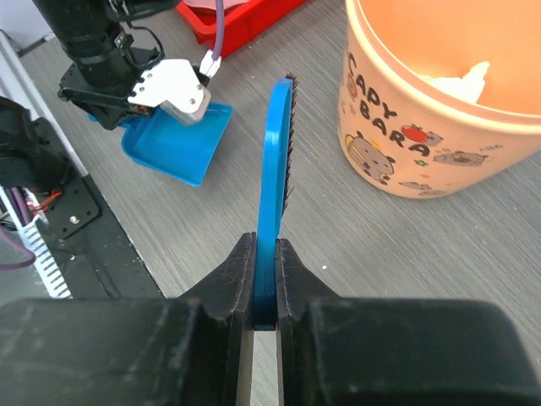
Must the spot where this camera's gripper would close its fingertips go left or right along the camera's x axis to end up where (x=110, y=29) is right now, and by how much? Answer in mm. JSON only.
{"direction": "left", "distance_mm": 143}

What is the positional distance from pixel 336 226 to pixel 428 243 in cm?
11.9

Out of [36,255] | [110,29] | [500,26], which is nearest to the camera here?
[110,29]

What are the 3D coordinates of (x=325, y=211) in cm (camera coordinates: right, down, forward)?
(7.1, 1.1, 44.5)

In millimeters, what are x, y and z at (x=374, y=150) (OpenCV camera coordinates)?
(105, -54, 337)

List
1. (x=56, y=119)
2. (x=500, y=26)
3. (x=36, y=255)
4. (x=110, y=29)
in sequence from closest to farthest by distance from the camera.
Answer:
(x=110, y=29), (x=500, y=26), (x=36, y=255), (x=56, y=119)

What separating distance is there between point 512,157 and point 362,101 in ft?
0.422

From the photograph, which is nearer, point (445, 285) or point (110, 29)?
point (110, 29)

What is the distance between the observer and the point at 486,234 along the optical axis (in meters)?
0.418

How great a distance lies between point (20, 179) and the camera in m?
0.410

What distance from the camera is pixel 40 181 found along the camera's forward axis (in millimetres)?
437

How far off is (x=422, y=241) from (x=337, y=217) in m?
0.111

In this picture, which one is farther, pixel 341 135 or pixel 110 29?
pixel 341 135

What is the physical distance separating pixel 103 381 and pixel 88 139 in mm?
557

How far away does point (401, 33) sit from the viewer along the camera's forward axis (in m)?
0.401

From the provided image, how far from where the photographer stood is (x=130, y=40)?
0.322 m

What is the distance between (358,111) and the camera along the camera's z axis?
313mm

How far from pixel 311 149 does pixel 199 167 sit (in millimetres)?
160

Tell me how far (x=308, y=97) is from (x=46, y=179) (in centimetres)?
38.4

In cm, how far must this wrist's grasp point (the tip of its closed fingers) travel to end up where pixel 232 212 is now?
31.1

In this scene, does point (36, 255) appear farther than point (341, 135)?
Yes

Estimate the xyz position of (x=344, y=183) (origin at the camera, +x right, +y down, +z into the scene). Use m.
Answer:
(0.099, -0.027, 0.453)

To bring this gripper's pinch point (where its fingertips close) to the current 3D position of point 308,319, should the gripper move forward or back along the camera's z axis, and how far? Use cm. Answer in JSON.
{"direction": "back", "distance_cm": 10.8}

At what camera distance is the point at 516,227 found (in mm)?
417

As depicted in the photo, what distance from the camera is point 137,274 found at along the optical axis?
0.445m

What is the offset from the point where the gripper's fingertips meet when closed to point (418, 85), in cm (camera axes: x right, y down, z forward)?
(10.2, -9.7, 7.2)

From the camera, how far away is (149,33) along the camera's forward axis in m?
0.544
